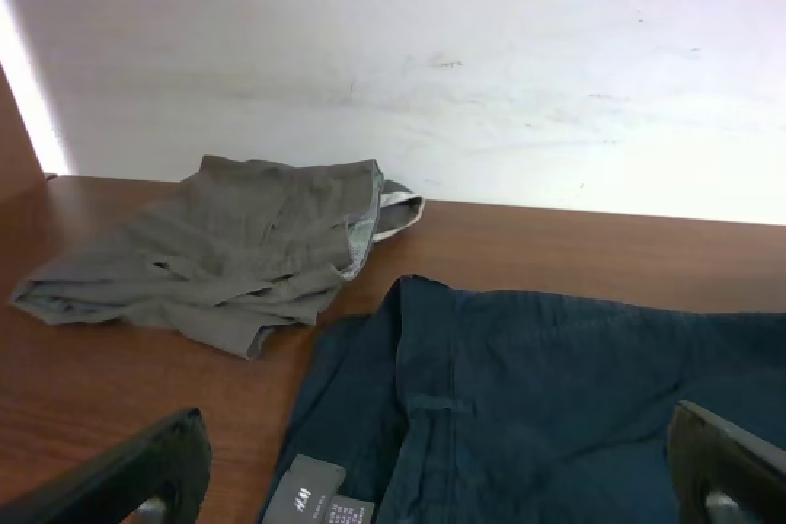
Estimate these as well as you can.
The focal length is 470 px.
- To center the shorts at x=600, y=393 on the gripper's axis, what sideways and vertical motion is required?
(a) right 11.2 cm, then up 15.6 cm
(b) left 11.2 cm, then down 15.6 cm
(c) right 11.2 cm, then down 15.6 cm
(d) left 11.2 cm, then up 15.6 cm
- (c)
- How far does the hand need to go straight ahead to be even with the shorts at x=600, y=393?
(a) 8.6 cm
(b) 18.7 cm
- (b)
